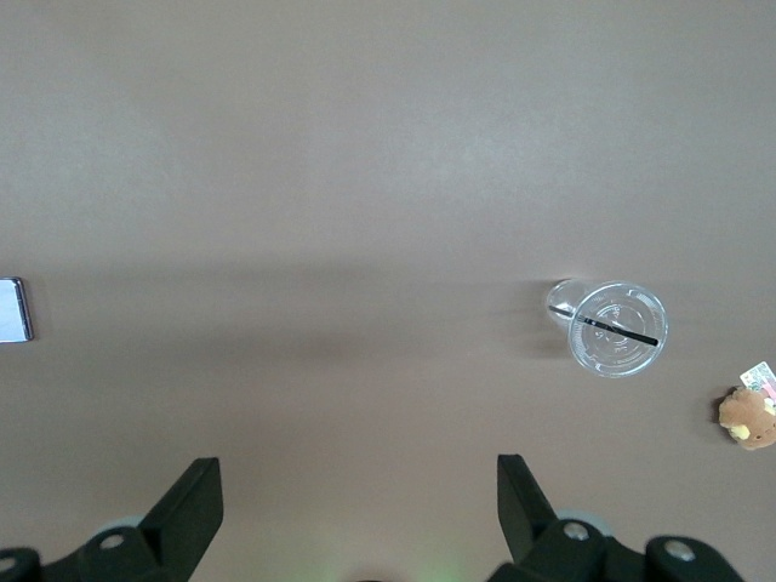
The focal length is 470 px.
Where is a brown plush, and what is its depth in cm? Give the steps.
Position in the image: (747, 412)
Opposite edges: (747, 388), (747, 449)
Size in the image = 449 - 388 = 61 px
Physical size ≈ 7.9 cm
Depth = focal length * physical size / size in the image = 470 * 7.9 / 61 = 60.9 cm
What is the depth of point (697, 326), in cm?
60.2
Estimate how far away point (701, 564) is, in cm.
9.1
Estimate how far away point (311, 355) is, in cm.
62.5
